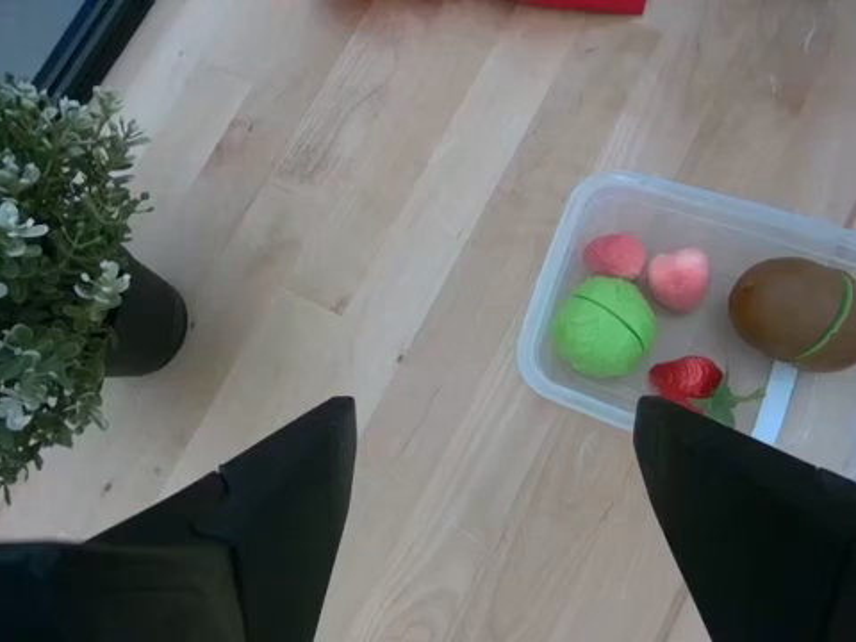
Q: Lateral offset direction of the green ball near <603, 325> relative to the TCP: left or right?
A: Right.
Q: Does the strawberry near <687, 377> lie left or right of the jaws?
A: Right.
Q: What is the projected distance from the fingertips to the strawberry near <687, 377> along the approach direction? Say it as you would aloud.
A: Sixteen centimetres.
